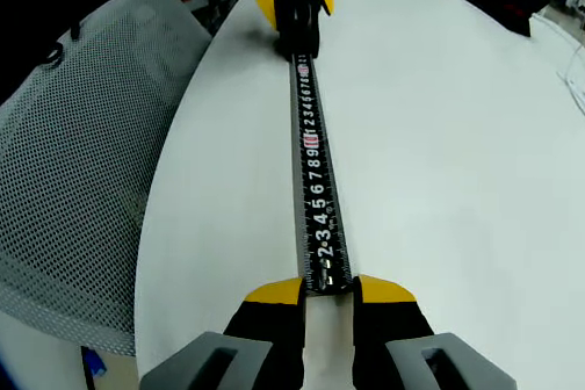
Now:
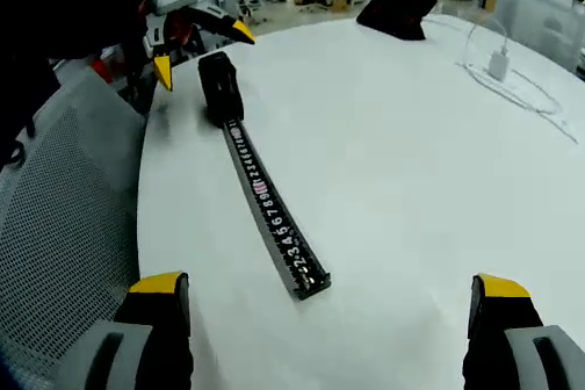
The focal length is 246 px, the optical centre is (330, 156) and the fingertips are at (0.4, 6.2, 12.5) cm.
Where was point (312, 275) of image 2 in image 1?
[334, 274]
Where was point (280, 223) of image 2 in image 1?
[319, 193]
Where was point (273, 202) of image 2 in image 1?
[320, 163]
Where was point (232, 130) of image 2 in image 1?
[300, 66]
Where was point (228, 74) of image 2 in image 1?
[308, 4]
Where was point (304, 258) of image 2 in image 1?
[333, 249]
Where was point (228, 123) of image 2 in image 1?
[297, 58]
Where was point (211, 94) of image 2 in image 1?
[284, 21]
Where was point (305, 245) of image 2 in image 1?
[340, 233]
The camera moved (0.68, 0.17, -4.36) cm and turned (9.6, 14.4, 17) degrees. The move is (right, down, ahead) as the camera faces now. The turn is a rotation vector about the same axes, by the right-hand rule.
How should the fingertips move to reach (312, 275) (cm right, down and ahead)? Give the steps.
Same point in image 1: (334, 274)
Lens distortion: small
With the camera's turn undone = (334, 274) rotated by (-9.6, -14.4, -17) degrees = (315, 333)
Shift in y = 333 − 275 = 58 px
Pixels from centre = 333 − 156 = 177 px
Depth = (focal length × move down − pixels from centre × move ahead) ÷ shift = (246 × 0.17 − 177 × (-4.36)) ÷ 58 = (41.82 − (-771.72)) ÷ 58 = 813.54 ÷ 58 = 14.0 cm
Right of the camera ≈ -1.1 cm
Down from the camera ≈ 7.4 cm
Offset = (right, down, depth) − fingertips = (-1.1, 7.4, 14.0) − (0.4, 6.2, 12.5) = (-1.5, 1.2, 1.5) cm
Between the fingers? maybe
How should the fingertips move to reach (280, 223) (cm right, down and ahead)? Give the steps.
Same point in image 1: (319, 193)
Lens distortion: too large to triangulate
Estimated depth ≈ 18.2 cm
Right of the camera ≈ -3.8 cm
Down from the camera ≈ 5.1 cm
Offset = (right, down, depth) − fingertips = (-3.8, 5.1, 18.2) − (0.4, 6.2, 12.5) = (-4.2, -1.1, 5.7) cm
Between the fingers? no
